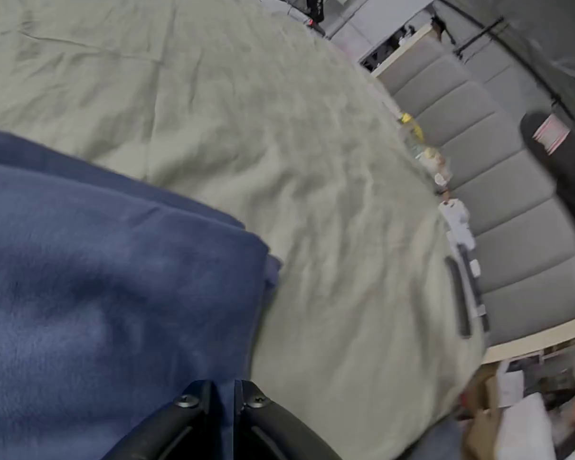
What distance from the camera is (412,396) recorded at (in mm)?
241

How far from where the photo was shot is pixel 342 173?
326 mm

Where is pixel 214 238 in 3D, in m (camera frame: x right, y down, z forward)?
(-0.038, 0.004, 0.139)

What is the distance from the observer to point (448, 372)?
1.086ft

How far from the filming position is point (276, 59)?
403mm

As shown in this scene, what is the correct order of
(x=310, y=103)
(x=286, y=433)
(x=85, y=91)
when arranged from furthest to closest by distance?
1. (x=310, y=103)
2. (x=85, y=91)
3. (x=286, y=433)

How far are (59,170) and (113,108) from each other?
0.075 metres

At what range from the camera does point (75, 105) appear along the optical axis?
5.29 inches

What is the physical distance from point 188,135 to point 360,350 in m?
0.219

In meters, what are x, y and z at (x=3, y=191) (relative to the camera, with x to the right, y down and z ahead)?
(-0.129, -0.025, 0.076)

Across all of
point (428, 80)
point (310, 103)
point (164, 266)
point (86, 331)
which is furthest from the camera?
point (428, 80)

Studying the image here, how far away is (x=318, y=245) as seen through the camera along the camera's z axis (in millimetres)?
229

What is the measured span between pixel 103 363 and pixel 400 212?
1.393ft

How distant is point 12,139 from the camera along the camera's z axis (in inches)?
3.39

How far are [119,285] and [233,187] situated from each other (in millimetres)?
113

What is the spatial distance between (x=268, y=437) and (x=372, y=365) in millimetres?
179

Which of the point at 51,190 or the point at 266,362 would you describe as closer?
the point at 51,190

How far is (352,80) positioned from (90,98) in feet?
2.319

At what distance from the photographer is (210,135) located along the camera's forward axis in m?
0.204

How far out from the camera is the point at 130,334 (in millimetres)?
97

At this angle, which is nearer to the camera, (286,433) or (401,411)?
(286,433)

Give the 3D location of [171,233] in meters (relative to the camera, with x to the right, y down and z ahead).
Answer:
(-0.057, 0.001, 0.126)

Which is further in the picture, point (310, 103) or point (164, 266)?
point (310, 103)
